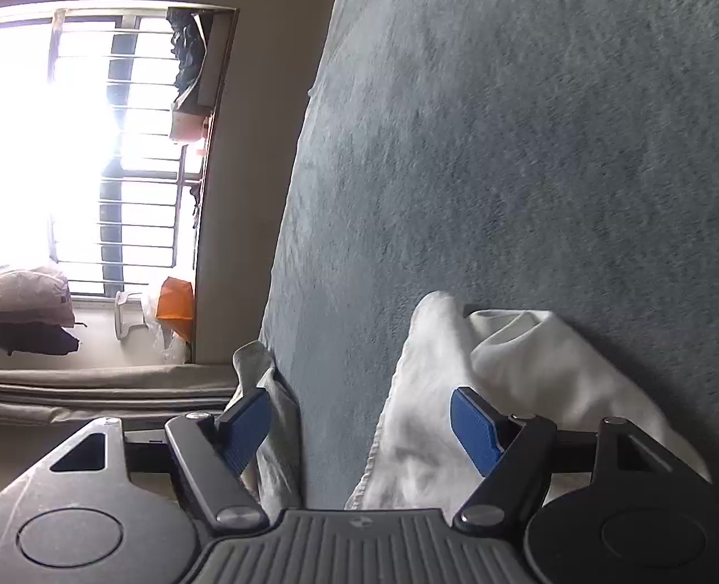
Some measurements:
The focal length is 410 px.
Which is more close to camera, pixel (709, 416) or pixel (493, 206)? pixel (709, 416)
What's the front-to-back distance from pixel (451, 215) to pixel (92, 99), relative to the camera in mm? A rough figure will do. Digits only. 1265
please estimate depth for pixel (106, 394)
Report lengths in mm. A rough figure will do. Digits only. 1464
